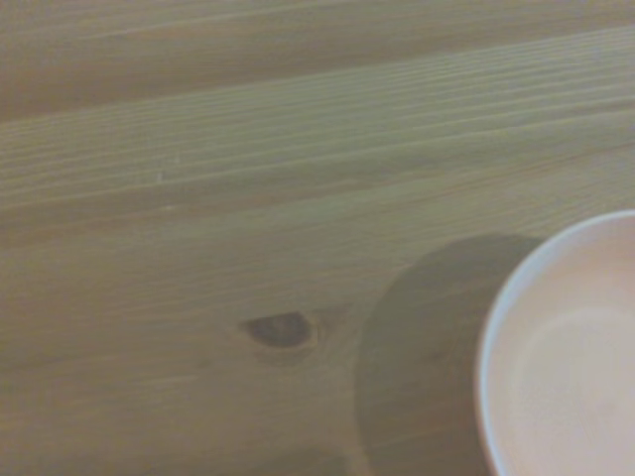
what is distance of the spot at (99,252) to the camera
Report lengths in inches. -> Somewhere near 10.1 inches.
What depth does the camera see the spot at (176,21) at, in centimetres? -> 29.0 centimetres.
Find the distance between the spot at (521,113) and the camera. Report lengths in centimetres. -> I'd say 28.1 centimetres.
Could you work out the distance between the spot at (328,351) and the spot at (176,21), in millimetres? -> Looks like 170 millimetres.
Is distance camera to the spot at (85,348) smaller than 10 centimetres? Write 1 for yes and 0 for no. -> 0
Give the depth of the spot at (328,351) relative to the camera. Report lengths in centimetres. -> That's 24.8 centimetres.
